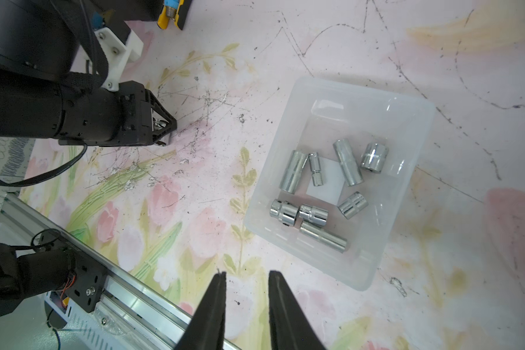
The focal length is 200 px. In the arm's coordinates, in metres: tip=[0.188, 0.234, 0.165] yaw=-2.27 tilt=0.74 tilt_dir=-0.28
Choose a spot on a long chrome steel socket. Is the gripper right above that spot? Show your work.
Long chrome steel socket: pixel (310, 230)
Going straight down, the gripper lands at: (290, 242)
Offset right in the image: about 0.025 m
Offset up in the image: about 0.016 m
Image right, in the arm's axes = (cos(yaw), sin(yaw)) = (cos(-2.27), sin(-2.27)) = (-0.644, -0.765)
Image up, in the arm's axes = (-sin(yaw), cos(yaw)) = (0.765, -0.644)
Move = offset right * image right + offset up * image up = 0.025 * (-0.644, -0.765) + 0.016 * (0.765, -0.644) = (-0.004, -0.029) m
Goal = tip + move = (0.188, 0.234) + (-0.004, -0.029) = (0.184, 0.205) m
Length of the move = sqrt((-0.004)^2 + (-0.029)^2) = 0.029 m
Lined up (within 0.02 m)? 0.029 >= 0.02, so no
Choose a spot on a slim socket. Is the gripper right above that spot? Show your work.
Slim socket: pixel (297, 162)
Going straight down, the gripper lands at: (290, 242)
Offset right in the image: about 0.014 m
Offset up in the image: about 0.088 m
Image right, in the arm's axes = (cos(yaw), sin(yaw)) = (cos(-2.27), sin(-2.27)) = (-0.644, -0.765)
Image up, in the arm's axes = (-sin(yaw), cos(yaw)) = (0.765, -0.644)
Move = offset right * image right + offset up * image up = 0.014 * (-0.644, -0.765) + 0.088 * (0.765, -0.644) = (0.058, -0.067) m
Goal = tip + move = (0.188, 0.234) + (0.058, -0.067) = (0.246, 0.167) m
Length of the move = sqrt(0.058^2 + (-0.067)^2) = 0.089 m
Lined up (within 0.02 m)? 0.089 >= 0.02, so no
